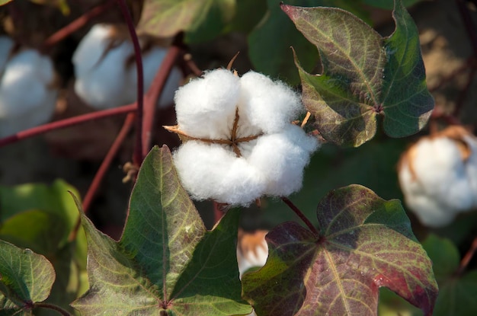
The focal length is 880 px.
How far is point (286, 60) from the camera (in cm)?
51.3
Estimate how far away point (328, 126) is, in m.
0.428
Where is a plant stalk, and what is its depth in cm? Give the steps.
Location: (301, 215)
Endpoints: (283, 196), (318, 236)
Size in pixels = sqrt((318 - 283)^2 + (236 - 196)^2) = 53 px
Actual size ≈ 2.6 cm
Depth = focal length * actual size / size in pixels = 880 * 2.6 / 53 = 43.2 cm
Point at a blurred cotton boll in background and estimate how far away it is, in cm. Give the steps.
Location: (117, 68)
Endpoints: (72, 59), (180, 81)
Size in pixels = sqrt((180 - 72)^2 + (81 - 59)^2) = 110 px
Actual size ≈ 7.6 cm
Depth = focal length * actual size / size in pixels = 880 * 7.6 / 110 = 60.8 cm
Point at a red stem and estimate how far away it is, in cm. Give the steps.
Location: (104, 169)
Endpoints: (68, 239), (132, 113)
Size in pixels = sqrt((132 - 68)^2 + (239 - 113)^2) = 141 px
Actual size ≈ 9.7 cm
Depth = focal length * actual size / size in pixels = 880 * 9.7 / 141 = 60.5 cm
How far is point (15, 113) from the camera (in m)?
0.614
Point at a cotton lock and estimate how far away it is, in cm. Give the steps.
Location: (239, 138)
Endpoints: (177, 92), (300, 182)
Size in pixels = sqrt((300 - 177)^2 + (182 - 92)^2) = 152 px
Actual size ≈ 7.2 cm
Depth = focal length * actual size / size in pixels = 880 * 7.2 / 152 = 41.7 cm
